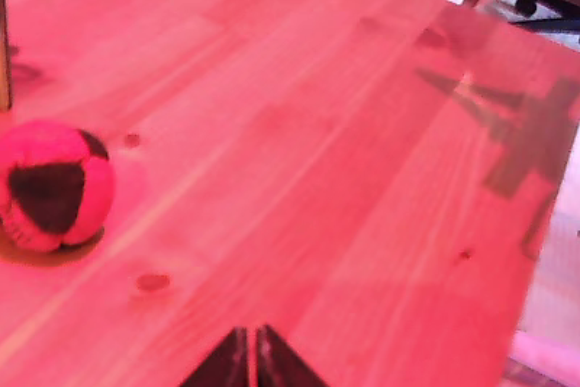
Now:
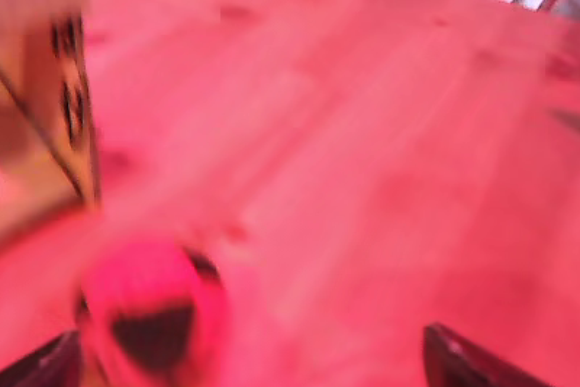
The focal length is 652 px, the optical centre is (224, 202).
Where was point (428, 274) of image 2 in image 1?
[289, 181]
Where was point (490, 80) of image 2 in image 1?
[371, 41]
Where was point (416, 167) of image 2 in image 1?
[295, 102]
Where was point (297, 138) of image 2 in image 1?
[196, 70]
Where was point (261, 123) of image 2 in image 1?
[166, 56]
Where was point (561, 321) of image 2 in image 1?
[391, 222]
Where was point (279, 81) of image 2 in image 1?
[186, 24]
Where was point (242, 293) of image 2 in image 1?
[130, 184]
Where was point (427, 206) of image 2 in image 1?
[298, 132]
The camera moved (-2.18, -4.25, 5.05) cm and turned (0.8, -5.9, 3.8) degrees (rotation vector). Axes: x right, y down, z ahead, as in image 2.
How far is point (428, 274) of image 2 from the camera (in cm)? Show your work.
In image 1: (289, 181)
Lens distortion: small
Without the rotation = (289, 181) rotated by (-0.8, 5.9, -3.8) degrees = (356, 183)
Parallax in y = 183 − 274 = -91 px
Pixels from centre = 183 − 202 = -19 px
Depth = (focal length × move down − pixels from centre × move ahead) / parallax = (652 × (-4.25) − (-19) × 5.05) / (-91) = (-2771 − (-95.95)) / (-91) = -2675.05 / (-91) = 29.4 cm
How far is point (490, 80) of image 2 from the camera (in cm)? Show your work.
In image 1: (371, 41)
Lens distortion: small
Without the rotation = (371, 41) rotated by (-0.8, 5.9, -3.8) degrees = (432, 34)
Parallax in x = 432 − 490 = -58 px
Pixels from centre = 432 − 224 = 208 px
Depth = (focal length × move right − pixels from centre × move ahead) / parallax = (652 × (-2.18) − 208 × 5.05) / (-58) = (-1421.36 − 1050.4) / (-58) = -2471.76 / (-58) = 42.6 cm
